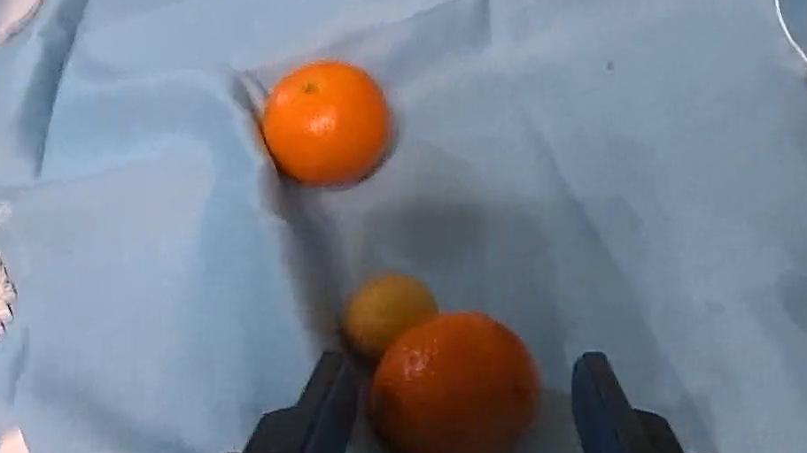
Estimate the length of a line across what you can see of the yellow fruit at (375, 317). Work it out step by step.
Real size ~ 2.6 cm
Edge pixels: (346, 339), (421, 283)
Apparent size = sqrt((421 - 346)**2 + (339 - 283)**2) = 94 px
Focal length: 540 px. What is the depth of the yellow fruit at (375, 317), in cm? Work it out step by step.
Depth = focal length * real size / apparent size = 540 * 2.6 / 94 = 14.9 cm
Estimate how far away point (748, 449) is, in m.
0.135
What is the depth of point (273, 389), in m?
0.132
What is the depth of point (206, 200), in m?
0.165
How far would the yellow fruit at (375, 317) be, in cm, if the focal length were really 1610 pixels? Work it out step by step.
Depth = focal length * real size / apparent size = 1610 * 2.6 / 94 = 44.5 cm
